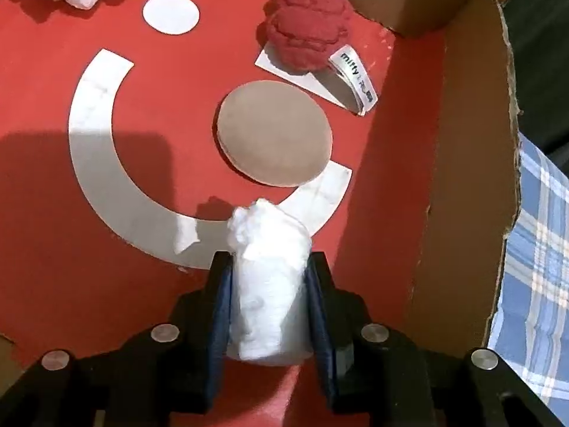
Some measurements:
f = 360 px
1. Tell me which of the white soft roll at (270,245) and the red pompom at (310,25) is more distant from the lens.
The red pompom.
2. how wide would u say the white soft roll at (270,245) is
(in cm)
Around 2.0 centimeters.
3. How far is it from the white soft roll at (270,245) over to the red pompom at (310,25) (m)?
Around 0.118 meters.
